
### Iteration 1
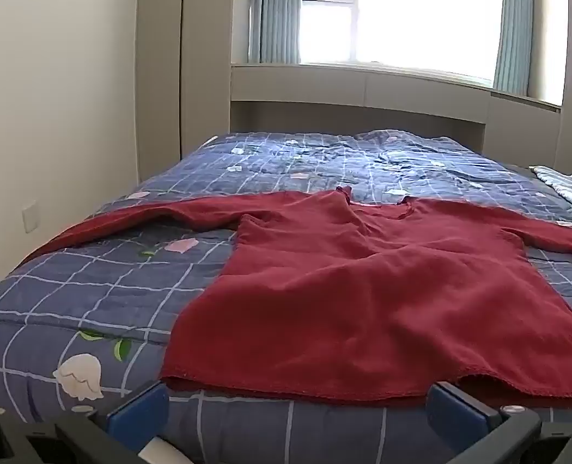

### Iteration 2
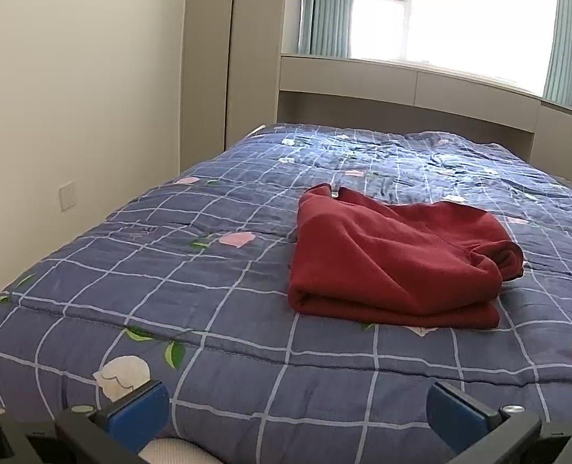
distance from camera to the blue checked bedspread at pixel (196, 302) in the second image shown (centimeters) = 34
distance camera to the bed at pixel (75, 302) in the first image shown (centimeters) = 36
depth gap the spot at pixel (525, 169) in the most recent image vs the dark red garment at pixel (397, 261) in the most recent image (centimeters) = 77
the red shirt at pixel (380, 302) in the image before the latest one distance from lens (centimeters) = 35
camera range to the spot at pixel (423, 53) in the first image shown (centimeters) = 238
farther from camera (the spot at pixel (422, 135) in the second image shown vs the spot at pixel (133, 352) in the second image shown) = spot at pixel (422, 135) in the second image shown
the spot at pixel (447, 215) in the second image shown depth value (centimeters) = 49
